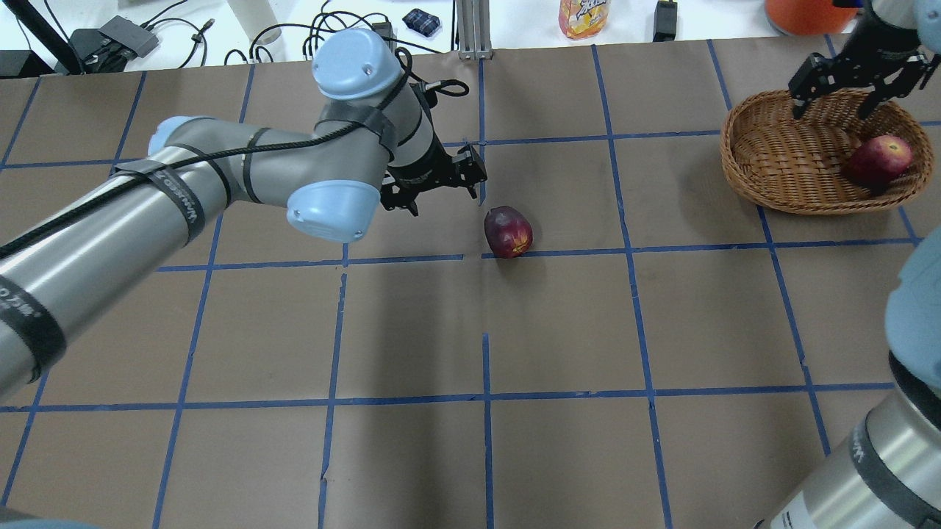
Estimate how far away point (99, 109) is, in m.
1.084
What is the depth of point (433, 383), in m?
0.797
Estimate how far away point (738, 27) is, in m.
1.168
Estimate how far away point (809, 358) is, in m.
0.785
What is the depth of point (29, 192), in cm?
99.2
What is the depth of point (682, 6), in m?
1.215
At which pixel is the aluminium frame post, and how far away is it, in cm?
(473, 31), 100.1 cm
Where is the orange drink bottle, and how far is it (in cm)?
(577, 20), 114.3 cm
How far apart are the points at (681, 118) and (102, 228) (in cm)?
94.0
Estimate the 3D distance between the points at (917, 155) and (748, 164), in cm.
25.4
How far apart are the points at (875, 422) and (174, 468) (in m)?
0.854
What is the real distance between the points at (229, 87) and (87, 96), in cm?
30.6
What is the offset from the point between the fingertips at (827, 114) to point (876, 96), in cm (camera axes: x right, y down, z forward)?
4.1, -1.3, -4.0
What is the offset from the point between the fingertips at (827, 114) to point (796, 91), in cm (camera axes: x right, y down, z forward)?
-7.5, -1.8, -4.7
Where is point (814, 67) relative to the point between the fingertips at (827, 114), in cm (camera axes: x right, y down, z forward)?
-7.5, -3.6, -8.4
